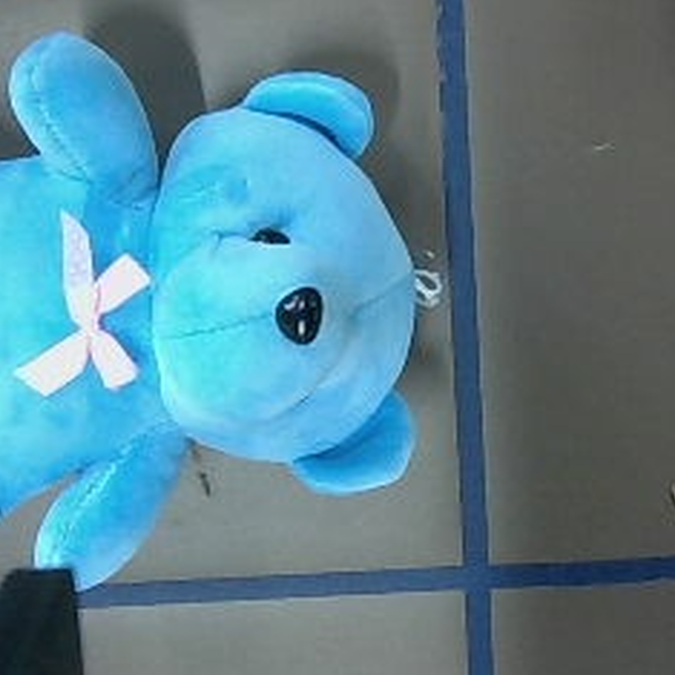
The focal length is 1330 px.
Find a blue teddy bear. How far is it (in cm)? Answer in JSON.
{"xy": [96, 314], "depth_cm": 41.7}
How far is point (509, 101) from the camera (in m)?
0.47
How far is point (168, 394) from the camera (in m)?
0.41
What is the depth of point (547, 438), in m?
0.49
